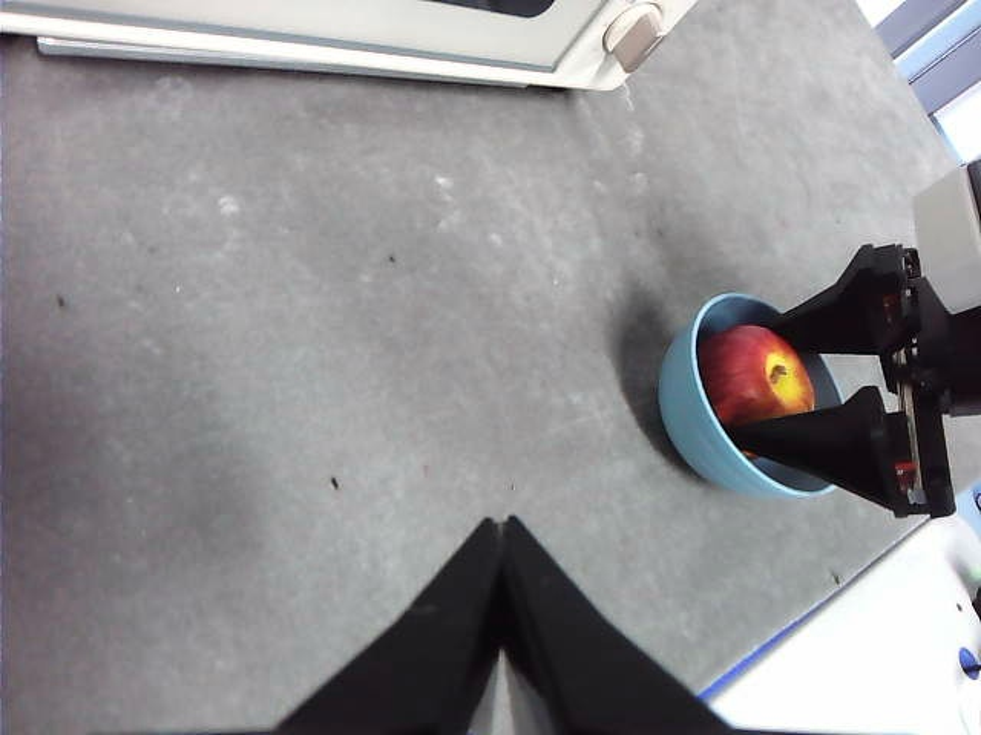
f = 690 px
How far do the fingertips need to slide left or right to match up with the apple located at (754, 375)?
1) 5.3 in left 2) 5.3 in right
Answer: 2) 5.3 in right
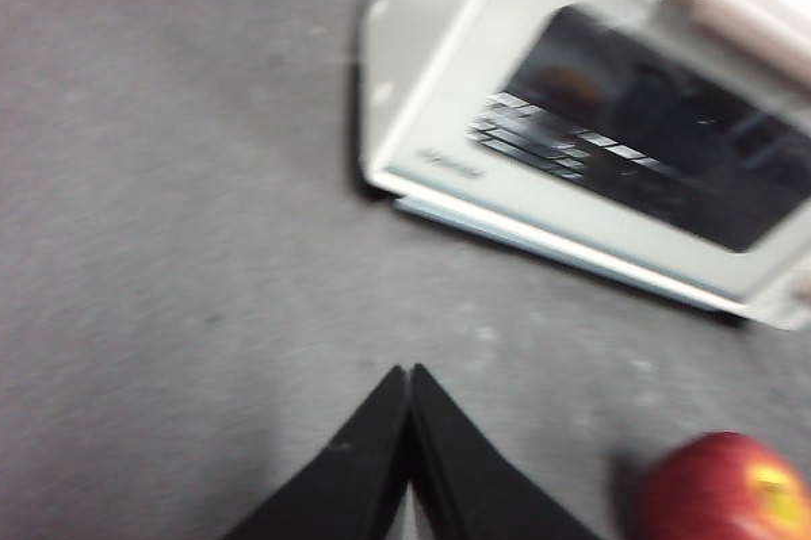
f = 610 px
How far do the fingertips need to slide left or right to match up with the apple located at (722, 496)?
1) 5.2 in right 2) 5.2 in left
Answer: 1) 5.2 in right
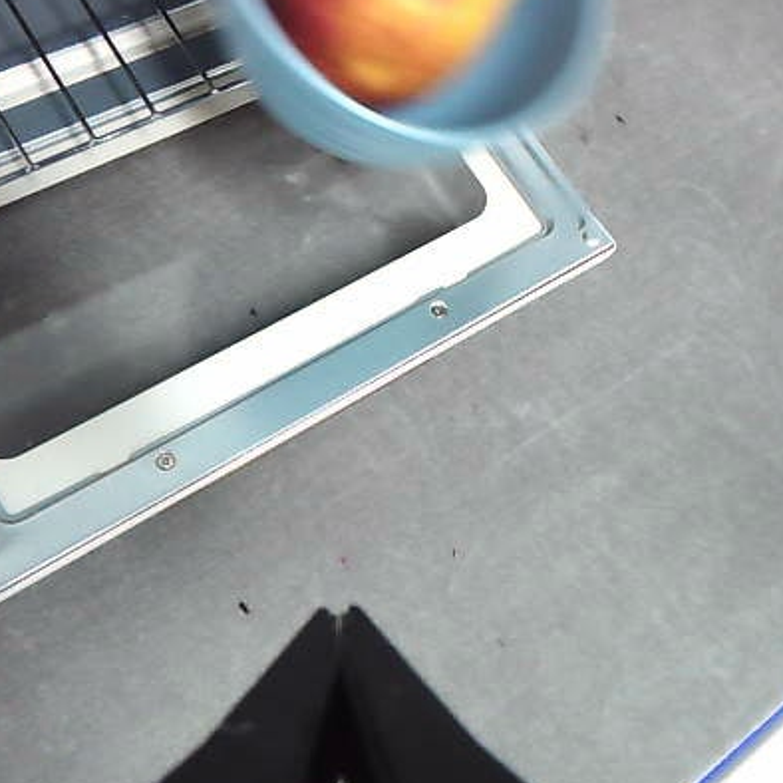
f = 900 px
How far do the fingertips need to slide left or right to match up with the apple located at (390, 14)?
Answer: 0.5 in right
